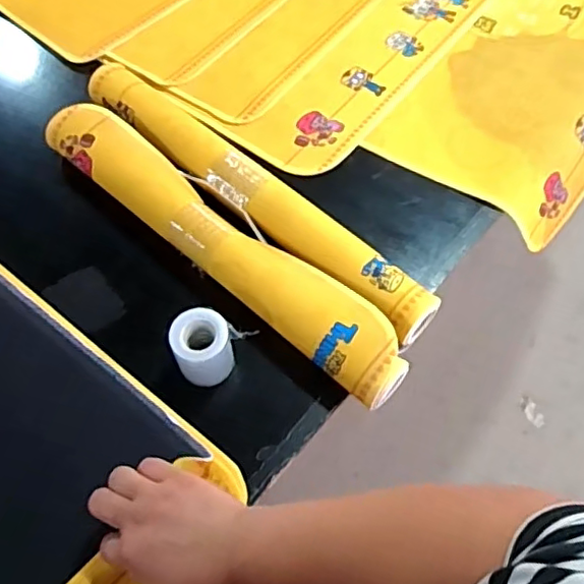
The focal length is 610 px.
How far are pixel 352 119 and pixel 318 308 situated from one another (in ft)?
1.016

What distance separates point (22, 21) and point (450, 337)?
117.8 centimetres

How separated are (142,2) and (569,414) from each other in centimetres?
132.8

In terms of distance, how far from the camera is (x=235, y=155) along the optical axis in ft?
2.242

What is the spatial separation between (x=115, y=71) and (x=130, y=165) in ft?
0.498

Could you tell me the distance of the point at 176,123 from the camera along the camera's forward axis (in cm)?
71.3

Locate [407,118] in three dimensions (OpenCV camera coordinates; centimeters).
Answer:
(14.8, -22.3, 78.4)

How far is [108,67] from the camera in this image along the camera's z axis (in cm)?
75.3

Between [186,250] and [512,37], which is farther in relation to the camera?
[512,37]

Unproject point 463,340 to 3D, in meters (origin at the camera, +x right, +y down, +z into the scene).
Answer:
(0.442, 0.125, 1.575)

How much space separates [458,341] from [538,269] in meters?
0.276

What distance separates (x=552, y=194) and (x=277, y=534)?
1.867 ft

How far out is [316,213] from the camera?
2.164 feet

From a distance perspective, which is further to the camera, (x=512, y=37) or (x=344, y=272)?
(x=512, y=37)

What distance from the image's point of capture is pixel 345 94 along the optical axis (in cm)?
80.4

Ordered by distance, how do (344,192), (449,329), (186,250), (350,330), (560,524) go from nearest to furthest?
1. (560,524)
2. (350,330)
3. (186,250)
4. (344,192)
5. (449,329)

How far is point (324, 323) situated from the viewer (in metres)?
0.588

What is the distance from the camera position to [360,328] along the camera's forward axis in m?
0.577

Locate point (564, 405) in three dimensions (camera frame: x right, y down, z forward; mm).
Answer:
(685, 285, 1537)

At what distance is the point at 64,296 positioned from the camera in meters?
0.654

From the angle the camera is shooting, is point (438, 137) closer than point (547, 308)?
Yes

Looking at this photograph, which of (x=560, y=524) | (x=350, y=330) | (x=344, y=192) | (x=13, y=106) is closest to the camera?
(x=560, y=524)

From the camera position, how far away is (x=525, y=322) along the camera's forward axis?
1569 millimetres
